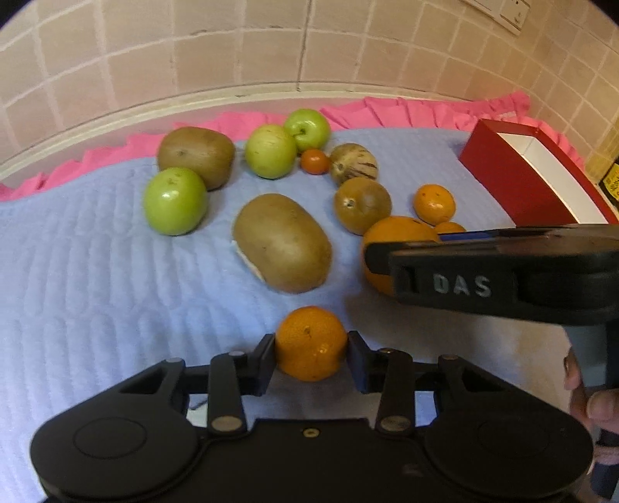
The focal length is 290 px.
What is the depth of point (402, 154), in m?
0.296
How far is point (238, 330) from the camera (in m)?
0.167
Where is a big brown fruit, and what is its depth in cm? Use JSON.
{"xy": [284, 242], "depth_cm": 15.7}
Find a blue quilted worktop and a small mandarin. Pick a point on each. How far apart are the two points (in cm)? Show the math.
Blue quilted worktop: pixel (77, 294), depth ≈ 13.3 cm
Small mandarin: pixel (310, 343), depth ≈ 12.6 cm
Difference across the image ≈ 14.1 cm
Depth difference = 13.3 - 12.6 = 0.7 cm
Straight-line distance = √(difference across the image² + depth difference²) = √(14.1² + 0.7²) = 14.1 cm
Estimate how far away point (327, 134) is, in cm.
25.1
